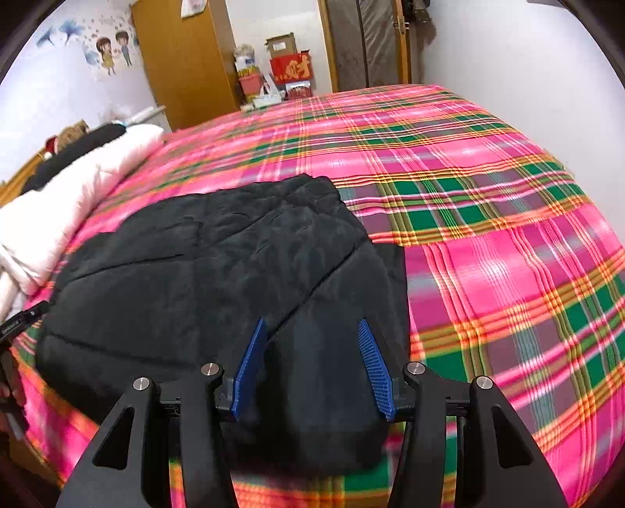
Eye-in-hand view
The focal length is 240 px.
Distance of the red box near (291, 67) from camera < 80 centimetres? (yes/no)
No
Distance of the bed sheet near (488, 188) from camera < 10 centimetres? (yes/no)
No
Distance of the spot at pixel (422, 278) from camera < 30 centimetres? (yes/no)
Yes
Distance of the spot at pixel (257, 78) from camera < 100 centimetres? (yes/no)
No
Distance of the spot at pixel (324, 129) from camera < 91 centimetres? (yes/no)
Yes
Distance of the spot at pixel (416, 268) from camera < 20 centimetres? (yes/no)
No
